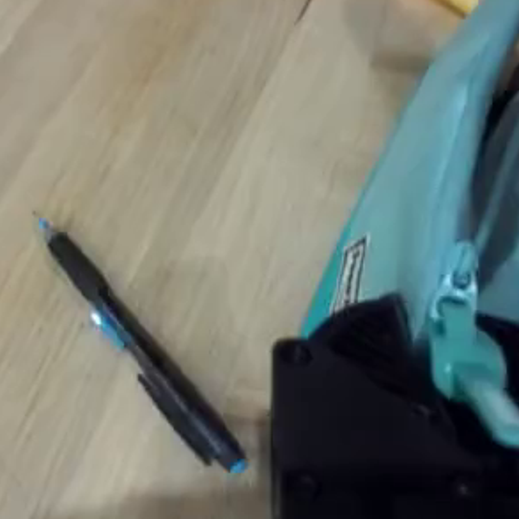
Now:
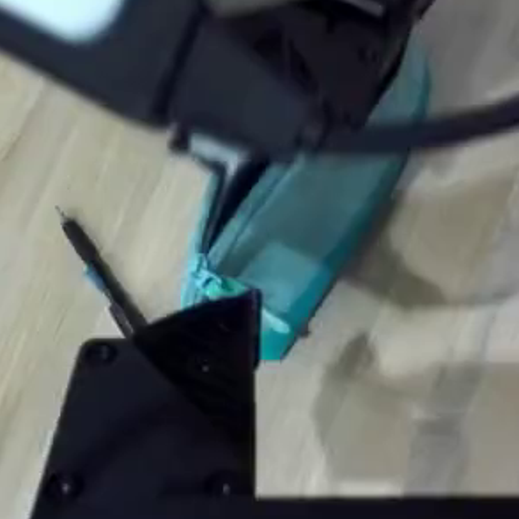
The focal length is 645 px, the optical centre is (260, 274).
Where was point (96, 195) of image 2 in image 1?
[104, 199]
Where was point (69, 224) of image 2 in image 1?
[59, 239]
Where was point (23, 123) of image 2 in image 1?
out of view
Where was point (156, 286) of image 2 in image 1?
[220, 343]
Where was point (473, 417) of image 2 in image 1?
out of view
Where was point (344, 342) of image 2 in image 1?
out of view
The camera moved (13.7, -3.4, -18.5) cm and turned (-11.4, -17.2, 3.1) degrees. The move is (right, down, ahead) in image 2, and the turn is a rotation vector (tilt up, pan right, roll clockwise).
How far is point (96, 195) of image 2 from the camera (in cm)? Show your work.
Same point in image 1: (104, 199)
Lens distortion: small
Without the rotation = (104, 199) rotated by (11.4, 17.2, -3.1) degrees = (291, 71)
Parallax in x = 291 − 96 = 195 px
Pixels from centre = 291 − 260 = 31 px
Depth = (focal length × move right − pixels from centre × move ahead) / parallax = (645 × 13.7 − 31 × (-18.5)) / 195 = (8836.5 − (-573.5)) / 195 = 9410 / 195 = 48.3 cm
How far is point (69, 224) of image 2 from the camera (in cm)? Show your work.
Same point in image 1: (59, 239)
Lens distortion: small
Without the rotation = (59, 239) rotated by (11.4, 17.2, -3.1) degrees = (251, 117)
Parallax in x = 251 − 69 = 182 px
Pixels from centre = 251 − 260 = -9 px
Depth = (focal length × move right − pixels from centre × move ahead) / parallax = (645 × 13.7 − (-9) × (-18.5)) / 182 = (8836.5 − 166.5) / 182 = 8670 / 182 = 47.6 cm
